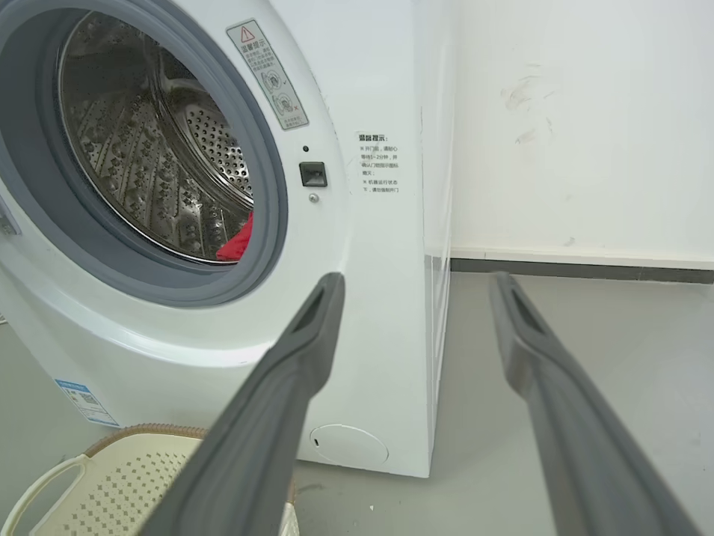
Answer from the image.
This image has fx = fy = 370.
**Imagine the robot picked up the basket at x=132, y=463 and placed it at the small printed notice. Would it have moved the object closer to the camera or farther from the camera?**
closer

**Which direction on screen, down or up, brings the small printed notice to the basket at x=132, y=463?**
down

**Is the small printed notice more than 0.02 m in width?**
yes

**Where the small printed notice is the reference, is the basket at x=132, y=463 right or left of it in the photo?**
left

